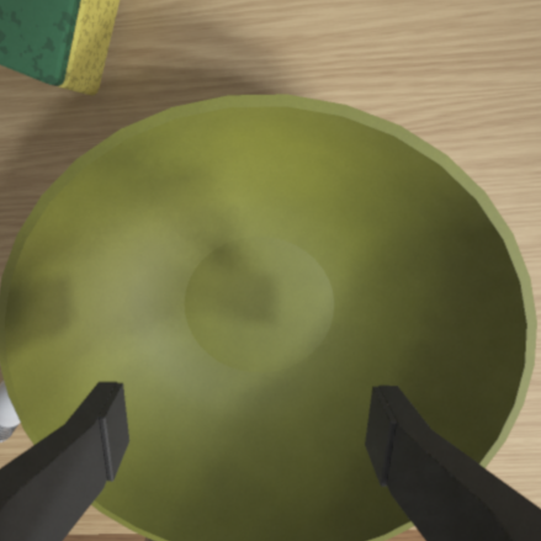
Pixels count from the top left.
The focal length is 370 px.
Euclidean distance the bulb at <1, 417> to the bowl at <265, 318>:
6 inches.
relative depth the bowl at <265, 318> wrt the spot at <306, 126>:
3 inches.
camera depth of the spot at <261, 169>:
6 inches.
the bulb at <1, 417> depth estimate:
7 inches.
straight-line distance the spot at <47, 275> to the spot at <306, 126>:
4 inches.
true distance the spot at <455, 65> to the spot at <228, 165>:
4 inches.
the spot at <455, 65> distance to camera:
6 inches.
sensor-to-spot at <207, 292> distance:
7 inches.
